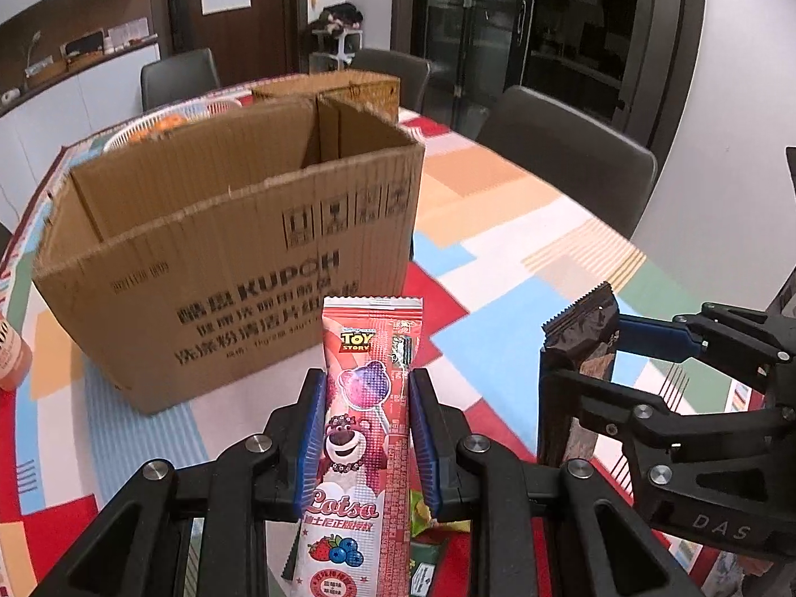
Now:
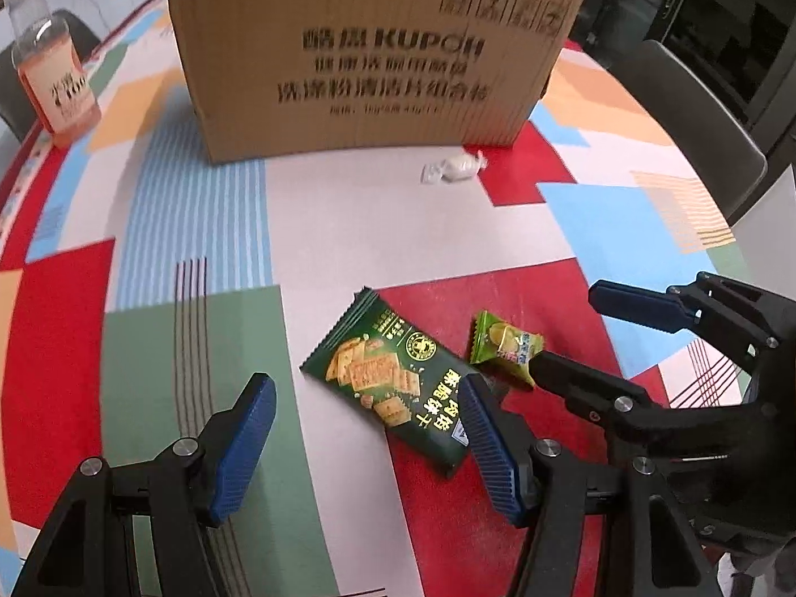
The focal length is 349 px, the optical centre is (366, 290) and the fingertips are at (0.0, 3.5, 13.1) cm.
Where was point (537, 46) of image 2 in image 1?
[391, 227]
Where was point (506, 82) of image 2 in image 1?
[372, 269]
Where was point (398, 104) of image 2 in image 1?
[282, 330]
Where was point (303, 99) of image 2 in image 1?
[201, 356]
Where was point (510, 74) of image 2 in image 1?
[374, 261]
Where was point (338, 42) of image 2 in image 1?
[209, 309]
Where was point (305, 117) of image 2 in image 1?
[208, 367]
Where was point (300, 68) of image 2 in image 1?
[187, 337]
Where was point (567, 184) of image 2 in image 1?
[460, 320]
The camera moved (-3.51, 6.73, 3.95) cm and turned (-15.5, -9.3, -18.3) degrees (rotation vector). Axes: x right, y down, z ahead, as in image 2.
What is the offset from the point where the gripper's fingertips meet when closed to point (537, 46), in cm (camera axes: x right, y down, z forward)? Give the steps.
Match in image 1: (391, 227)
Lens distortion: too large to triangulate
Estimated depth ~ 15.7 cm
Right of the camera ~ 10.6 cm
Down from the camera ~ -15.1 cm
Offset = (right, down, depth) - fingertips = (10.6, -15.1, 15.7) - (0.0, 3.5, 13.1) = (10.6, -18.6, 2.6) cm
Between the fingers? no
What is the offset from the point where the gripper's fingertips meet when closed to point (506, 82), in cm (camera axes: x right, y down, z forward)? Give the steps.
Match in image 1: (372, 269)
Lens distortion: too large to triangulate
Estimated depth ~ 18.6 cm
Right of the camera ~ 9.2 cm
Down from the camera ~ -13.7 cm
Offset = (right, down, depth) - fingertips = (9.2, -13.7, 18.6) - (0.0, 3.5, 13.1) = (9.2, -17.2, 5.5) cm
Between the fingers? no
